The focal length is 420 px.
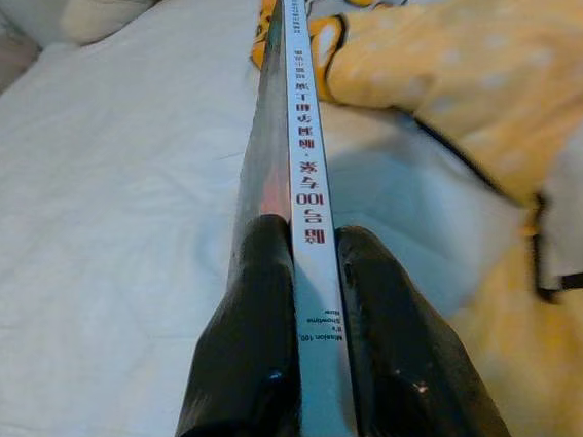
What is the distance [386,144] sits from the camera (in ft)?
0.847

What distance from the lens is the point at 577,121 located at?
0.611ft

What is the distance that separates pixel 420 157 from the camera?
238 mm

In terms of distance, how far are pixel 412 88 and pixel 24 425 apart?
296 mm

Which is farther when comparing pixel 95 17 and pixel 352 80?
pixel 95 17

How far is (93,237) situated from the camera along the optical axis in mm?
349

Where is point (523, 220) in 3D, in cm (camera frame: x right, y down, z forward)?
(10.0, 0.1, 18.3)

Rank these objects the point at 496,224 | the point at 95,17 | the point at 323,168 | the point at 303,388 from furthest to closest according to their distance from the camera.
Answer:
the point at 95,17 > the point at 496,224 > the point at 323,168 > the point at 303,388

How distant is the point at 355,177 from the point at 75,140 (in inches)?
17.57

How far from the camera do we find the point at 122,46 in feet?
2.606

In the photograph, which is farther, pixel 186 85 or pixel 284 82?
pixel 186 85

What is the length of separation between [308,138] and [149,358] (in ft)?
0.586

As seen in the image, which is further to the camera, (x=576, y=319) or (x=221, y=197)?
(x=221, y=197)

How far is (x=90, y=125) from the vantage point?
56.0 cm

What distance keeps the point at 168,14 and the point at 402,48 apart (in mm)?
716

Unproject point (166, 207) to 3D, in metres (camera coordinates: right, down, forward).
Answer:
(-0.101, -0.009, 0.333)

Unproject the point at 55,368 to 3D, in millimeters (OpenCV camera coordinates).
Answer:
(-148, 94, 258)

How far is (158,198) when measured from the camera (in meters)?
0.346

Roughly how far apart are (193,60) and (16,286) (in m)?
0.361

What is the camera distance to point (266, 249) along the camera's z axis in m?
0.078

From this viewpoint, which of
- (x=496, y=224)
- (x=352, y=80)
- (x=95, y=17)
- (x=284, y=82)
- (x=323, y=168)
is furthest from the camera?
(x=95, y=17)

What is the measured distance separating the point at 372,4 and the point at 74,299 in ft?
1.195

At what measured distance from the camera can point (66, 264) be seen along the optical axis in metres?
0.336
